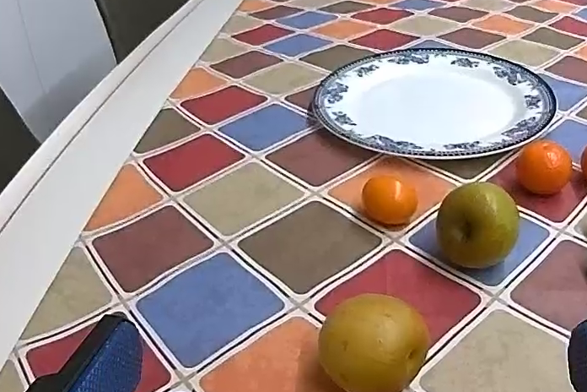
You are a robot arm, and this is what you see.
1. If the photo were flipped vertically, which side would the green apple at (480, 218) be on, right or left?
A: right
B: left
A
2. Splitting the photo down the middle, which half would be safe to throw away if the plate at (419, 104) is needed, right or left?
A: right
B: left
B
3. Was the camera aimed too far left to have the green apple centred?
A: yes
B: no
A
